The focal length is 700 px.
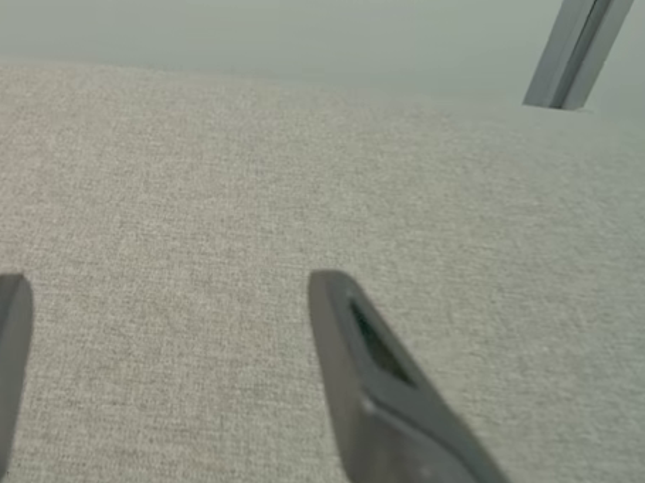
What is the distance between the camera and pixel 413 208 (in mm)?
311

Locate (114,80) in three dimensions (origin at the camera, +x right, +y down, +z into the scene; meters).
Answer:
(-0.119, -0.094, 0.387)

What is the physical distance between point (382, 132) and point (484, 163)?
0.180 ft

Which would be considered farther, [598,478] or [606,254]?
[606,254]

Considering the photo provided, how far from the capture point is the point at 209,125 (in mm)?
354

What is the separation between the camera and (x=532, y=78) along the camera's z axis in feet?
2.442

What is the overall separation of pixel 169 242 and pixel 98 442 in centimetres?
9.2

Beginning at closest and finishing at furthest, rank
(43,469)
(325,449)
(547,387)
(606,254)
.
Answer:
1. (43,469)
2. (325,449)
3. (547,387)
4. (606,254)

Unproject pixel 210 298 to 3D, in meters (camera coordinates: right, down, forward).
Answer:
(-0.039, 0.020, 0.241)

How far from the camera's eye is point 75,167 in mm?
296

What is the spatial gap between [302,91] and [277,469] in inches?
10.83

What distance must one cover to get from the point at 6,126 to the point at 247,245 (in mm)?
149

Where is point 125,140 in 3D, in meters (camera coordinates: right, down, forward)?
(-0.094, -0.049, 0.324)

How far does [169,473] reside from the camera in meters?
0.187

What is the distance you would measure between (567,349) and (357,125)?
174 mm

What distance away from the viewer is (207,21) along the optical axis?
2.178ft

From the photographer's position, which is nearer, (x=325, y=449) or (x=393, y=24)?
(x=325, y=449)

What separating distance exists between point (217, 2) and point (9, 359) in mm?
622

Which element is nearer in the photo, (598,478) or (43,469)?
(43,469)

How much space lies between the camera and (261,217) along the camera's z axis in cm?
28.6

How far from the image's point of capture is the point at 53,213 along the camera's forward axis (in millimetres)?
264

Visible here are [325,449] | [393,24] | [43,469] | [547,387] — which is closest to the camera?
[43,469]

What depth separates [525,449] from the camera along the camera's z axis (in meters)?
0.217
